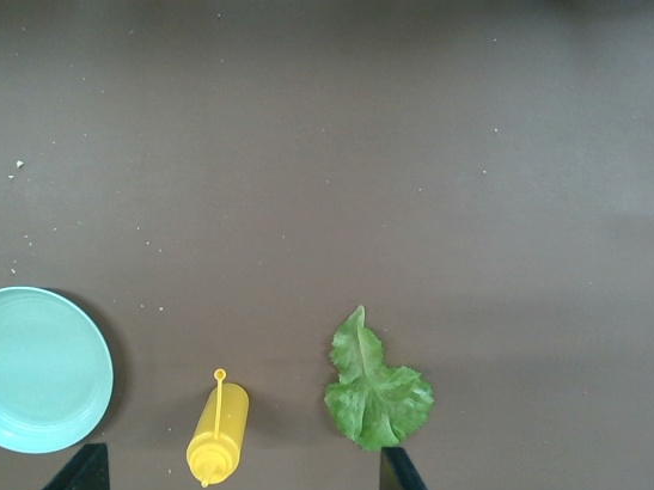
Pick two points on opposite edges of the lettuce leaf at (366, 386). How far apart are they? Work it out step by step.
True size ≈ 14.1 cm
Endpoints: (331, 346), (408, 434)
Apparent size = √((408 − 331)² + (434 − 346)²) = 117 px
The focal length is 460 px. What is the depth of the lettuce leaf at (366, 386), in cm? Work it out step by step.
Distance from the camera = focal length × true size / apparent size = 460 × 14.1 / 117 = 55.4 cm
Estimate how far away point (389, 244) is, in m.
0.523
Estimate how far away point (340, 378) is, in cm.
53.6
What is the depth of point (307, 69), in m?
0.500
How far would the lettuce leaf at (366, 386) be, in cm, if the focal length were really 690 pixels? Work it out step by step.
Distance from the camera = focal length × true size / apparent size = 690 × 14.1 / 117 = 83.2 cm
